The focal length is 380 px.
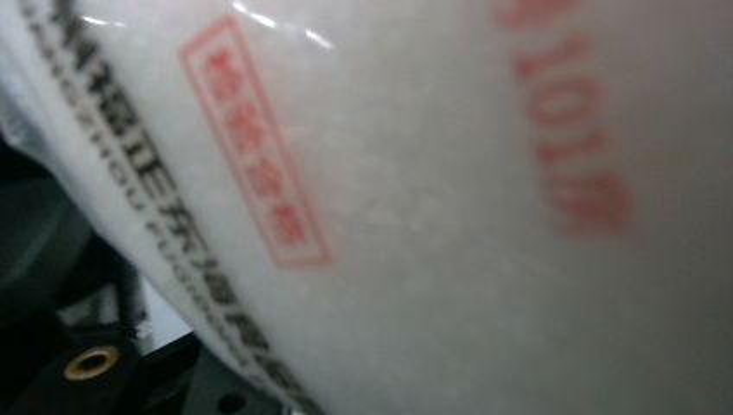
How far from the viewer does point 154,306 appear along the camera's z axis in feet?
0.758

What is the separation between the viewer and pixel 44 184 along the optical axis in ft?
0.664

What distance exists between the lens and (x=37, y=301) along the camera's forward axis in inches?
6.49

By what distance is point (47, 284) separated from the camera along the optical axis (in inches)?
6.63

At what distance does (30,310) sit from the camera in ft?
0.537
